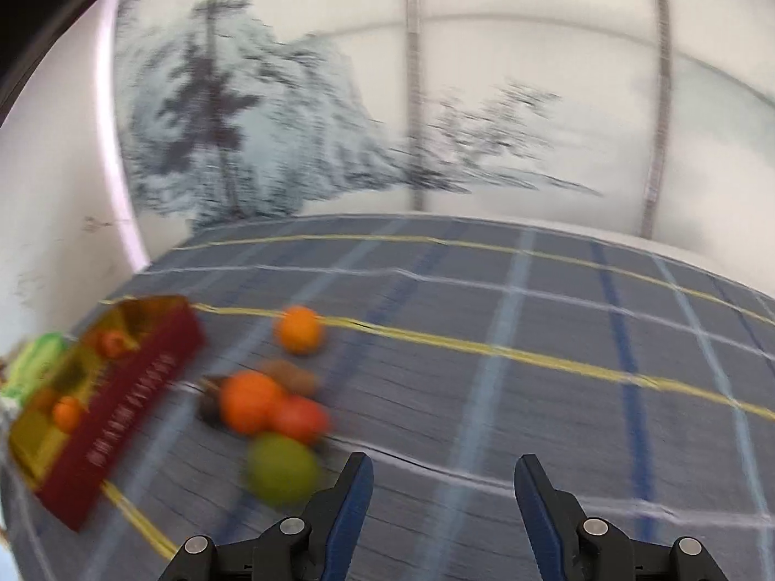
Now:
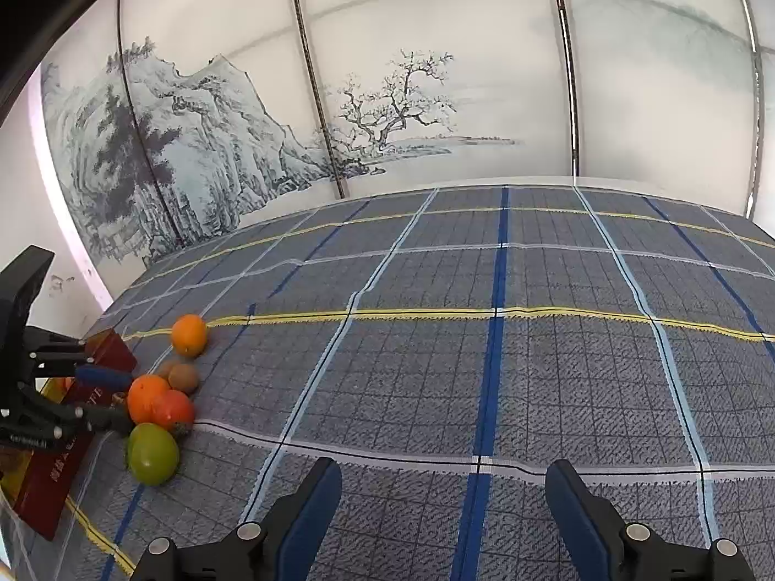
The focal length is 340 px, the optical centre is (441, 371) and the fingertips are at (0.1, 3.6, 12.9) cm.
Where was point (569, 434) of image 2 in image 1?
[691, 487]
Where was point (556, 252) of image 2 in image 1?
[658, 325]
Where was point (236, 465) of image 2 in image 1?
[403, 494]
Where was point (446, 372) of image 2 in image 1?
[598, 424]
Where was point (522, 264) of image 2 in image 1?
[636, 333]
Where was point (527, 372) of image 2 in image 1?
[659, 434]
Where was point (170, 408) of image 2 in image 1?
[308, 419]
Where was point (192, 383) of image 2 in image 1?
[312, 389]
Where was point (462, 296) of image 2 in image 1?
[593, 355]
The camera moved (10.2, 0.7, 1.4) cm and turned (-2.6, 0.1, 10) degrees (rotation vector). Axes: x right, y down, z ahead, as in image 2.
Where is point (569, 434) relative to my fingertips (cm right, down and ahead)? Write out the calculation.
In image 1: (691, 487)
Lens distortion: too large to triangulate
Estimated depth ≈ 14.4 cm
Right of the camera ≈ 5.8 cm
Down from the camera ≈ 2.8 cm
Offset = (right, down, depth) - fingertips = (5.8, 2.8, 14.4) - (0.1, 3.6, 12.9) = (5.7, -0.8, 1.5) cm
Between the fingers? no
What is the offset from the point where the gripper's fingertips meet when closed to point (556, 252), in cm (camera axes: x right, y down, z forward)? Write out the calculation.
In image 1: (658, 325)
Lens distortion: too large to triangulate
Estimated depth ≈ 26.9 cm
Right of the camera ≈ 10.0 cm
Down from the camera ≈ -10.4 cm
Offset = (right, down, depth) - fingertips = (10.0, -10.4, 26.9) - (0.1, 3.6, 12.9) = (9.9, -14.0, 14.0) cm
Between the fingers? no
